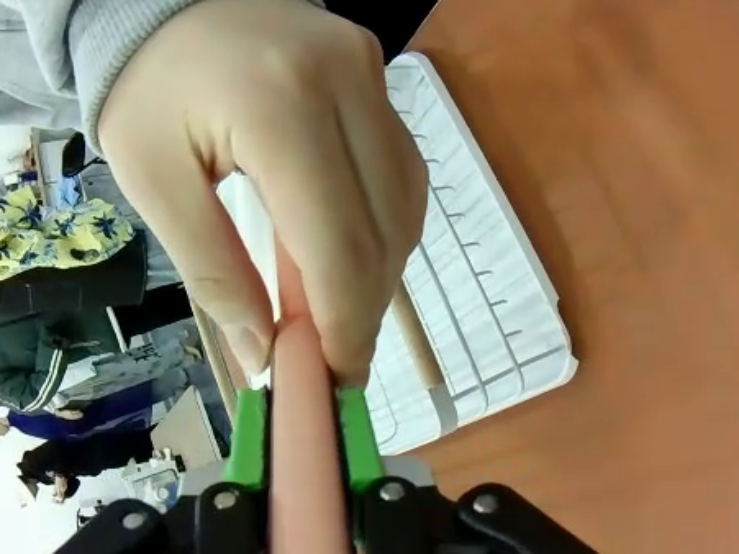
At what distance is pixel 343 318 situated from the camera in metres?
0.17

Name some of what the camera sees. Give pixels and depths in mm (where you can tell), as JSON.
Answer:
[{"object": "rack", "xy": [477, 322]}, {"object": "table", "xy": [672, 205], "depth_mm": 353}]

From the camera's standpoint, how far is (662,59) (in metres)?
0.33

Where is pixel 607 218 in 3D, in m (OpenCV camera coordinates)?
(0.169, -0.041, 0.398)

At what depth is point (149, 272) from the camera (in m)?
2.07

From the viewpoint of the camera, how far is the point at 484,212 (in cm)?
47.7

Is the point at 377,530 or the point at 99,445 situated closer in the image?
the point at 377,530

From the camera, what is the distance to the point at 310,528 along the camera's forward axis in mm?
104

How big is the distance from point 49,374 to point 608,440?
2.19 meters

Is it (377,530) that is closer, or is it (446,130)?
(377,530)

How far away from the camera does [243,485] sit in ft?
0.37

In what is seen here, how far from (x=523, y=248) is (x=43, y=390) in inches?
87.72

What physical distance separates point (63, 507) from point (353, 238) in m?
4.89

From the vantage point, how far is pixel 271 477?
12.0cm

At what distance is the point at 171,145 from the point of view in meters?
0.17

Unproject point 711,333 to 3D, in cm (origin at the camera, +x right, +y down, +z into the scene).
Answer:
(22.6, 3.6, 34.4)

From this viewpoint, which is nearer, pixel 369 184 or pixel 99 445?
pixel 369 184

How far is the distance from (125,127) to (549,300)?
1.130 ft
